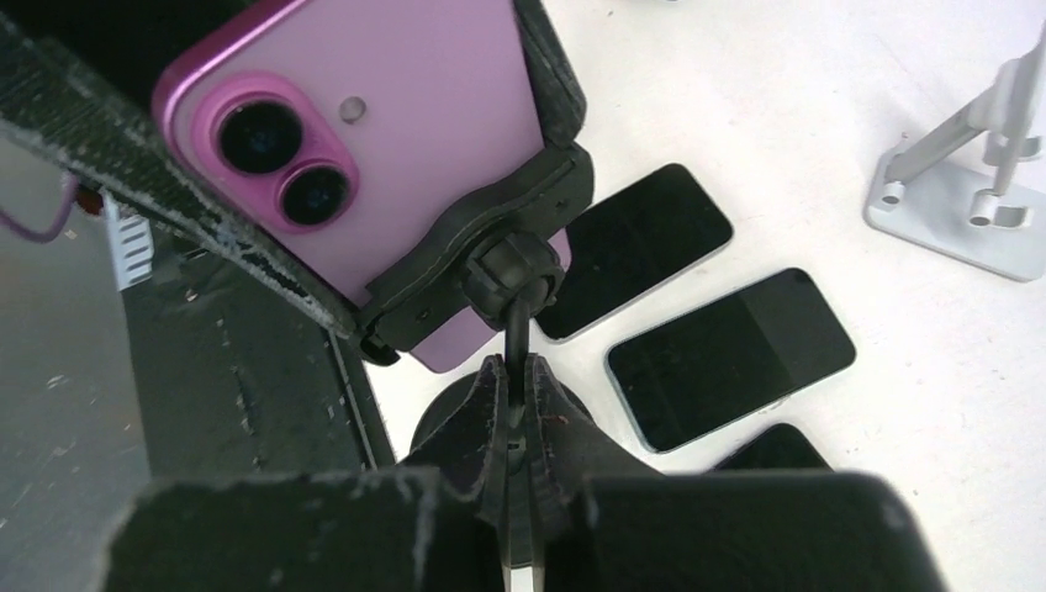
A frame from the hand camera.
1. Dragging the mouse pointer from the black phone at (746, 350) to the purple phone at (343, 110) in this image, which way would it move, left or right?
Left.
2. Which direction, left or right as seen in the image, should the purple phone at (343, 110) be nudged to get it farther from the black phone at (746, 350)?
Left.
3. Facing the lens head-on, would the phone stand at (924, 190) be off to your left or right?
Left.
